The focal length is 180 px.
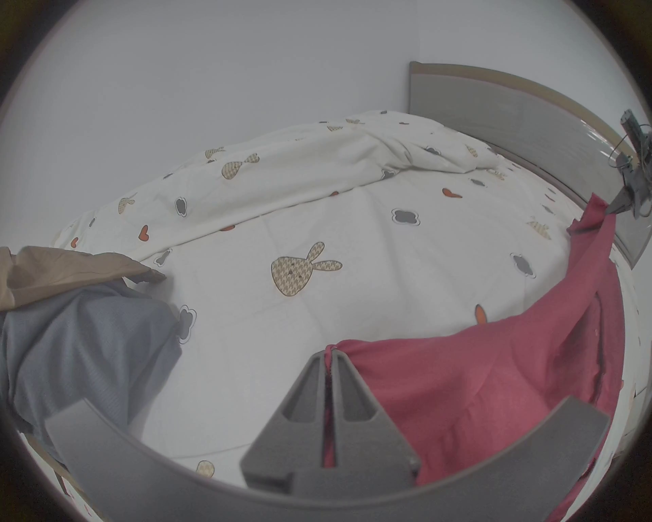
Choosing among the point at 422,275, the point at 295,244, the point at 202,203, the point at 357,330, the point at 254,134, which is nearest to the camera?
the point at 357,330

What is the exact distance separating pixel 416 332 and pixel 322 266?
123mm

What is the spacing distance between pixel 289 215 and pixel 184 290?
0.657 ft

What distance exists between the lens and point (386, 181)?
34.2cm

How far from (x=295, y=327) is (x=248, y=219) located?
0.227 m

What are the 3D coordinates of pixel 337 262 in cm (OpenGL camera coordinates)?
(1.3, -0.2, -21.0)

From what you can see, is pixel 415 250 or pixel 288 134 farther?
pixel 288 134

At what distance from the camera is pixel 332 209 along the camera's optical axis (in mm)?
287

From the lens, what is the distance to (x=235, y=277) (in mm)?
212

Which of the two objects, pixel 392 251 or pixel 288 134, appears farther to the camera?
pixel 288 134

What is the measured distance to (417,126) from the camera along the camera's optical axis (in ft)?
1.686

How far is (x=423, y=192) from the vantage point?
302mm

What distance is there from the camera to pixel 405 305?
0.162 meters

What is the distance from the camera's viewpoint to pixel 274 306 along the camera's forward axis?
7.09 inches

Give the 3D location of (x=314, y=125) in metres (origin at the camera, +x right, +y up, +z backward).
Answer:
(-0.043, 0.511, -0.558)

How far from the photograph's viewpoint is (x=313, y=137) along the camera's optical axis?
1.010 feet

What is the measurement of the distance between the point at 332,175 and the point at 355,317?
270 mm

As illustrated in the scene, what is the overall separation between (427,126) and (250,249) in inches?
28.65

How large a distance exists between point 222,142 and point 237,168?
0.450m

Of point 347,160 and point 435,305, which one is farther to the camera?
point 347,160

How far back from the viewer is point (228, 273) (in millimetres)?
218

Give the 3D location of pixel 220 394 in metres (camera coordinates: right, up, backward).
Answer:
(-0.096, -0.120, -0.121)

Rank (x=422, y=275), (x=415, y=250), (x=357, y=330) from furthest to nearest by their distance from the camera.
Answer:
(x=415, y=250)
(x=422, y=275)
(x=357, y=330)
